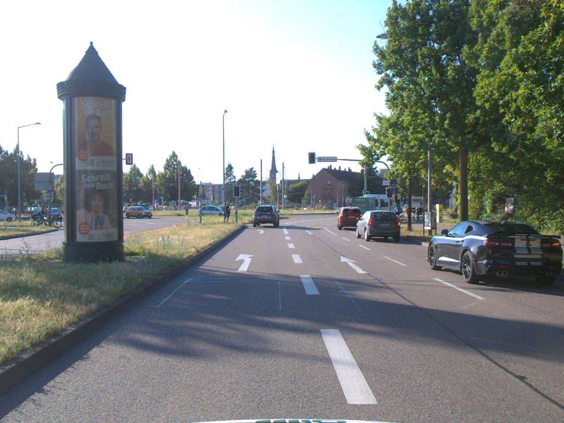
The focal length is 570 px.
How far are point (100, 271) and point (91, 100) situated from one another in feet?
15.3

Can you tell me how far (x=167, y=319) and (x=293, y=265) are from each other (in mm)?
7706

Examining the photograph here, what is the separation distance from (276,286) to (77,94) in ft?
22.4

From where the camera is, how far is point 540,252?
1120cm

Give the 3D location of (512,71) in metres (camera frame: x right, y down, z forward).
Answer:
(6.53, -3.79, 16.29)

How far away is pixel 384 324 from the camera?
7839 mm

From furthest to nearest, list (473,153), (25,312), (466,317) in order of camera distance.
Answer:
(473,153)
(466,317)
(25,312)

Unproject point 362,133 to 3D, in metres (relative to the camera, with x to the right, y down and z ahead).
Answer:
(4.71, -4.33, 33.24)

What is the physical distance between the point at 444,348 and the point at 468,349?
266 millimetres

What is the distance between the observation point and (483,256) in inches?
476

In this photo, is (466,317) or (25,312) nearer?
(25,312)

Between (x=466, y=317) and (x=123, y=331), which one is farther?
(x=466, y=317)

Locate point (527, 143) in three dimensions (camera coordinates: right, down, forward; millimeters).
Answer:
(10401, -2757, 24351)

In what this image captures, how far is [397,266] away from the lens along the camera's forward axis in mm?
15690

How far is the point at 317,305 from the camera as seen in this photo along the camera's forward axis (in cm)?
925

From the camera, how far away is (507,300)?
33.0 feet

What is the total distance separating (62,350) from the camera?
593 cm

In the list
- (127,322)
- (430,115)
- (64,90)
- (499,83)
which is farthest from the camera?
(430,115)

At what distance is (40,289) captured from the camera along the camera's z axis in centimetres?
870

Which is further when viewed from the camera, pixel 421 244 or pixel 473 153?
pixel 473 153

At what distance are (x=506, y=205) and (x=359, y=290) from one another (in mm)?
24957

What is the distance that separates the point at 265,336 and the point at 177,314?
1.94 m

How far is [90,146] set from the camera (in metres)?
14.0
